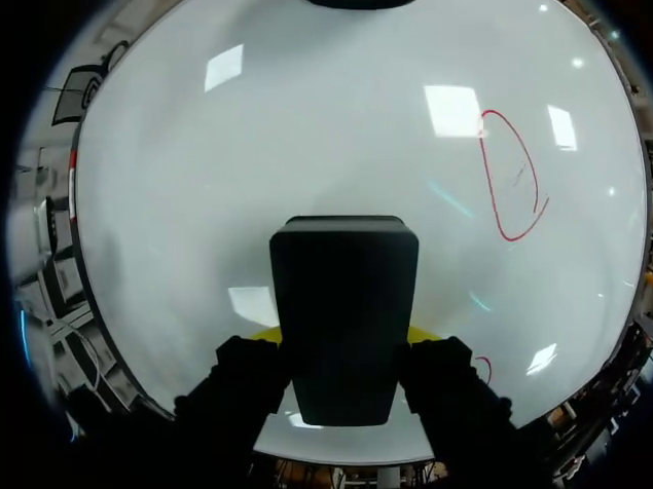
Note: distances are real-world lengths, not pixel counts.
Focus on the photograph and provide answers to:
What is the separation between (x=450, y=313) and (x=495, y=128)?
0.101 metres

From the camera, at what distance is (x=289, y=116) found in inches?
3.56

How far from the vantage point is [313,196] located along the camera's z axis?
0.098 m

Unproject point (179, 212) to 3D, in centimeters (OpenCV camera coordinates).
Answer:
(-9.4, -2.0, 11.4)

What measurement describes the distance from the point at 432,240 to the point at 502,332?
84 mm

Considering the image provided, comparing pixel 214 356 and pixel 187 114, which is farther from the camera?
pixel 214 356

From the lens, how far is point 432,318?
0.101 m

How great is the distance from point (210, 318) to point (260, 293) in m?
0.053

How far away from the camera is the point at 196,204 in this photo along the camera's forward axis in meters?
0.110

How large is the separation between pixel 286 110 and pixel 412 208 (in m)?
0.077

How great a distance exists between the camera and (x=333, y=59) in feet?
0.260

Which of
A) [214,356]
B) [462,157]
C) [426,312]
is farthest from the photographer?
[214,356]

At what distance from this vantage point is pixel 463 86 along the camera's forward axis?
70mm

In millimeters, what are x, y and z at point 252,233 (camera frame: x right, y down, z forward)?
(-38, -6, 107)

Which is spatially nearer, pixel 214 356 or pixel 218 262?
pixel 218 262

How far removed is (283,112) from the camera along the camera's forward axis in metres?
0.090

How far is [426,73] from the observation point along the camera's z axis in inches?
2.87

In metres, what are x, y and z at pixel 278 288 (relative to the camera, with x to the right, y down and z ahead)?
(-0.017, 0.016, 0.075)

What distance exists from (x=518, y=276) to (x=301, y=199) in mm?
127

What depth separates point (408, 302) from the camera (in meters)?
0.071

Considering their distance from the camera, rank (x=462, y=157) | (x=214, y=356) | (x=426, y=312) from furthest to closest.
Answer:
1. (x=214, y=356)
2. (x=426, y=312)
3. (x=462, y=157)

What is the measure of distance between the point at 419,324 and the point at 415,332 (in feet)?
0.058
